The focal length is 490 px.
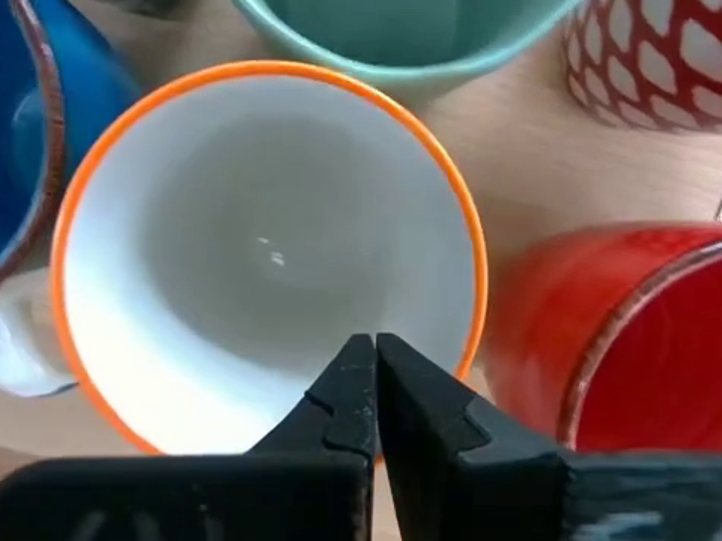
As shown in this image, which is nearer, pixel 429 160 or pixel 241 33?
pixel 429 160

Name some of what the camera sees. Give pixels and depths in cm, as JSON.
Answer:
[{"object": "red-and-white patterned mug", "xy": [689, 60], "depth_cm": 12.5}]

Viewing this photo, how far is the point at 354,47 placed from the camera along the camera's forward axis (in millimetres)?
186

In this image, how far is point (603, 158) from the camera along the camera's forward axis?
202 mm

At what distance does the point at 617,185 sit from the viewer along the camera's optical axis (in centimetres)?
20.4

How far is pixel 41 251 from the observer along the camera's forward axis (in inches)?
3.92

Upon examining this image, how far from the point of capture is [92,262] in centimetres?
9.7

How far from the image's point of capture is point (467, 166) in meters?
0.199

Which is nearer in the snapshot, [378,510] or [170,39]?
[170,39]

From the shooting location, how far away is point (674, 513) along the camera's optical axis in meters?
0.037

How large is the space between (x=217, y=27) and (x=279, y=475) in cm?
19.2

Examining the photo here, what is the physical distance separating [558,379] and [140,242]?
0.326ft

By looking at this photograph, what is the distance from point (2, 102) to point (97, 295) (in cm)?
12.7

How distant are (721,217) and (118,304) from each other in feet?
0.754

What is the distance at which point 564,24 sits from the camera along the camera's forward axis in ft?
0.623

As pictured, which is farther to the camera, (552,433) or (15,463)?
(15,463)

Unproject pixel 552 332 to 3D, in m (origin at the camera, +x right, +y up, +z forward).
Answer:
(0.045, -0.015, 0.117)

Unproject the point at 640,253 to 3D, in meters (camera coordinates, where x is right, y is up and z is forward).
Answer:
(0.064, 0.004, 0.115)
